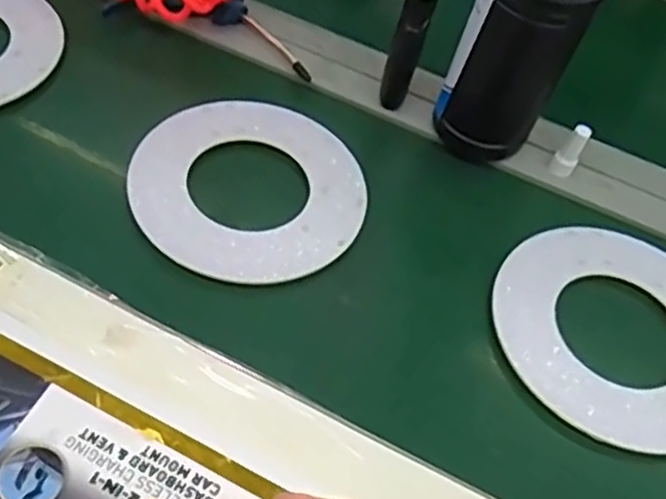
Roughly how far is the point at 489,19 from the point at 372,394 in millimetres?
306

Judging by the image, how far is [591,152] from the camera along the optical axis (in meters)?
0.683

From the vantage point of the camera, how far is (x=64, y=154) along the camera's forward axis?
2.198ft

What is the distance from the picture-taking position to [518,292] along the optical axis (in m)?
0.598

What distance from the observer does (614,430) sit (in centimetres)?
54.8

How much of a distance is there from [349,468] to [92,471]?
164mm

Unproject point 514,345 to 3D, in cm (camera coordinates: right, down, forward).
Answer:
(13.6, 7.2, 57.2)

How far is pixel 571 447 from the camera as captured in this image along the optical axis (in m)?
0.541

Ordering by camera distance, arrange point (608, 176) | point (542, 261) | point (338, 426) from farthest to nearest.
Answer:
point (608, 176) > point (542, 261) > point (338, 426)

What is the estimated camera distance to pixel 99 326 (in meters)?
0.508

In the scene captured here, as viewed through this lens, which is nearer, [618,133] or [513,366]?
[513,366]

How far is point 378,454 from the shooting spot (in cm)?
48.5

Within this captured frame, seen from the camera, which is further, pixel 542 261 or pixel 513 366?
pixel 542 261

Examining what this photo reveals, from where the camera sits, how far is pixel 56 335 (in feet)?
1.645

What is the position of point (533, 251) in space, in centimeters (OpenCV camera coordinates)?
(16.3, 0.2, 62.5)

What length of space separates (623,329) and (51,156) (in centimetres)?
51.4

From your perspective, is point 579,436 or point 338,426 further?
point 579,436

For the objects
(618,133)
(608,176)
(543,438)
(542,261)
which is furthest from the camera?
(618,133)

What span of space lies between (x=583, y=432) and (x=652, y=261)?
17.4 centimetres

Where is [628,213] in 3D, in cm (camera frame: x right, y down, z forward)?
(26.5, -3.2, 69.5)

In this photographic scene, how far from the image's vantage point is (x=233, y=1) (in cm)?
72.4

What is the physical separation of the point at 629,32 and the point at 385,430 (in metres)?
0.871

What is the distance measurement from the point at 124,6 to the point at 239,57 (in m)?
0.124
